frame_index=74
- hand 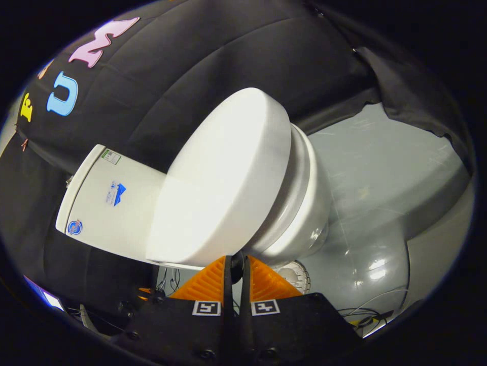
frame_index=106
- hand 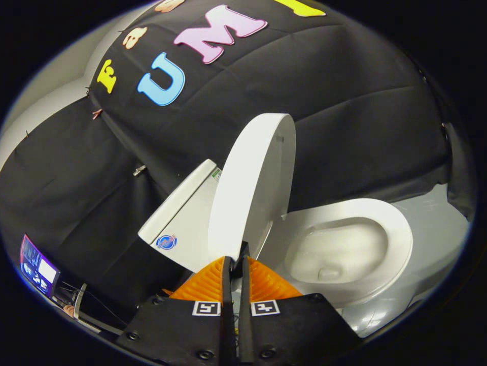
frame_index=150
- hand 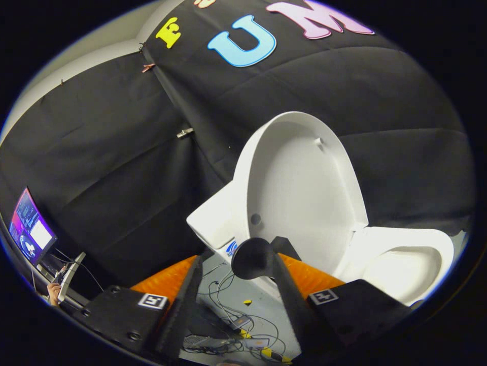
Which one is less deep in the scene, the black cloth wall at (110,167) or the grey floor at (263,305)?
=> The grey floor
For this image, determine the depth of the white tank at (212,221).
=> Approx. 24.7 cm
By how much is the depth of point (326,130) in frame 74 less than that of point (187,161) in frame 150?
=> 41.2 cm
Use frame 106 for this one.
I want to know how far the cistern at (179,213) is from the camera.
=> Approx. 41.0 cm
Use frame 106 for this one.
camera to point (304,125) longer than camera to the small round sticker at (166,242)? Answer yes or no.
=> Yes
